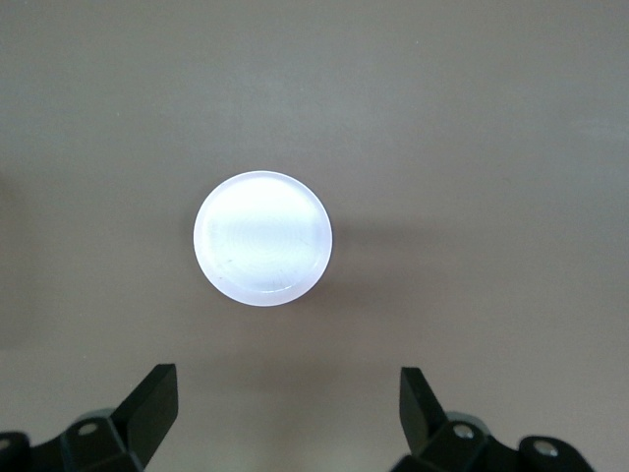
Prompt: teleop check: sideways distance from claw to the white plate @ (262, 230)? (in cm)
Response: 6.0 cm left.

Prompt: After a 20 cm push forward along its pointing axis, is the end effector still shy of the white plate? (Y/N)
Response: Y.

Prompt: up or down, gripper frame, gripper line to the white plate, how far
(in cm)
Response: 2.7 cm up.

